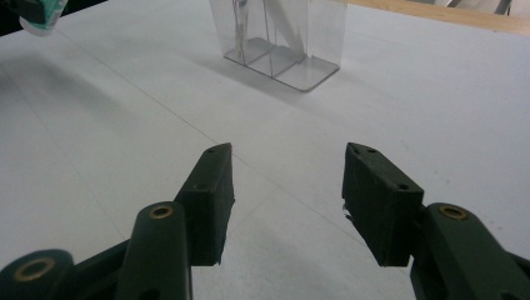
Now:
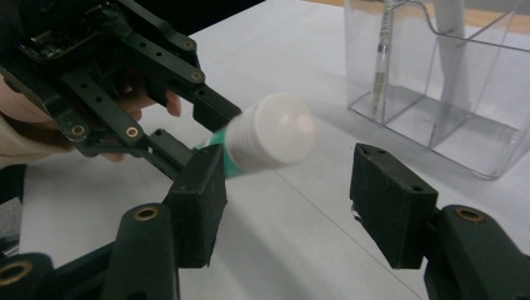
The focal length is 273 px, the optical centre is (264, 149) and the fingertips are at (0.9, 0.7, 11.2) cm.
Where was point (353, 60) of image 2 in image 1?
[219, 17]
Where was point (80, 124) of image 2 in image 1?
out of view
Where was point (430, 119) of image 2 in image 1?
[277, 60]
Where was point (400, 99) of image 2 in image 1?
[258, 48]
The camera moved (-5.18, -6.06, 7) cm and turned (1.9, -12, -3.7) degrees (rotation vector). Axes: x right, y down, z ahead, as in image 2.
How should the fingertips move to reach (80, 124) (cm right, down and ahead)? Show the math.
In image 1: out of view, so can't triangulate
Depth by eye ≈ 12.1 cm
Right of the camera = (x - centre x) · depth / focal length = (80 - 264) · 12.1 / 273 = -8.2 cm
Down from the camera = (y - centre y) · depth / focal length = (124 - 149) · 12.1 / 273 = -1.1 cm
Offset = (right, down, depth) - fingertips = (-8.2, -1.1, 12.1) - (0.9, 0.7, 11.2) = (-9.1, -1.8, 0.9) cm
Is that point where the fingertips would close? no
